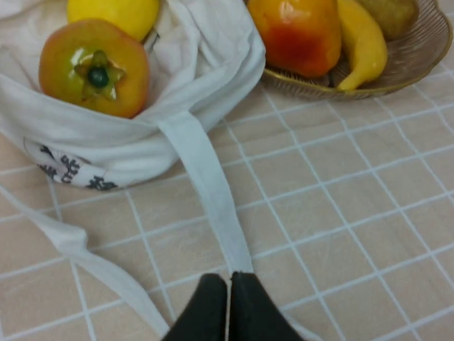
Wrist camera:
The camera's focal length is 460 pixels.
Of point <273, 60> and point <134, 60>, point <134, 60> is higher.
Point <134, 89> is 5 cm above the work surface.
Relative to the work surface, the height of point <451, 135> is 0 cm.
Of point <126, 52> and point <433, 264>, point <433, 264> is lower.
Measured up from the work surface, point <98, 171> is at 2 cm.
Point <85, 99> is 5 cm above the work surface.
